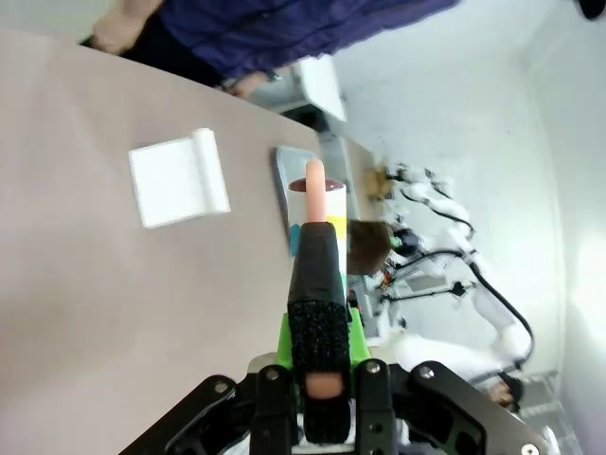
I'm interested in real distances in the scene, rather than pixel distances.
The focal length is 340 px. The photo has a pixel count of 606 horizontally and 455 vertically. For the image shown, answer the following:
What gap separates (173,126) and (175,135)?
14 mm

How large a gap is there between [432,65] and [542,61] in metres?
1.30

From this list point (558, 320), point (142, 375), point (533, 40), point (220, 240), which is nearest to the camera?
point (142, 375)

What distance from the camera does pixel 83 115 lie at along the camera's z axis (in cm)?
32.3

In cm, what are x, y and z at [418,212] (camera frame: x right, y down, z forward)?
(117.8, -35.6, 358.4)

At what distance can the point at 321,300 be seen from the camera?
11.1 centimetres

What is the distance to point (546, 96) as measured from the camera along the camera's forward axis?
2.56 metres

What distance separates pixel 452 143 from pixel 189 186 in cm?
375.0

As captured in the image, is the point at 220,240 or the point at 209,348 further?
the point at 220,240

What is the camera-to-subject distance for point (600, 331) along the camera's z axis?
7.287 feet

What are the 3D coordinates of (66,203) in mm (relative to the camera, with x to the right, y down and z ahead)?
(-258, -45, 299)

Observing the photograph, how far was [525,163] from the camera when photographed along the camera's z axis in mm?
3206

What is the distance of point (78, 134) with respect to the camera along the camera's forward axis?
316mm

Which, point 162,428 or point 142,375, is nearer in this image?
point 162,428

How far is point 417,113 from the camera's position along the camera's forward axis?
11.934ft

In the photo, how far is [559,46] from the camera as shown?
1945 mm

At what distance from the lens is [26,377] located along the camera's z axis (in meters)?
0.22

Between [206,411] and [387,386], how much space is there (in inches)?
2.18

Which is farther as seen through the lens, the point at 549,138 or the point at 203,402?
the point at 549,138

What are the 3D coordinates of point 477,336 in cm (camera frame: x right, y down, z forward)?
(207.0, 111.4, 377.6)

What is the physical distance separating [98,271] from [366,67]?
12.861ft

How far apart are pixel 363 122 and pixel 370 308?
2563 millimetres

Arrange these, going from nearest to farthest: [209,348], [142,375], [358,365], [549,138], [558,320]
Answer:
[358,365] < [142,375] < [209,348] < [549,138] < [558,320]
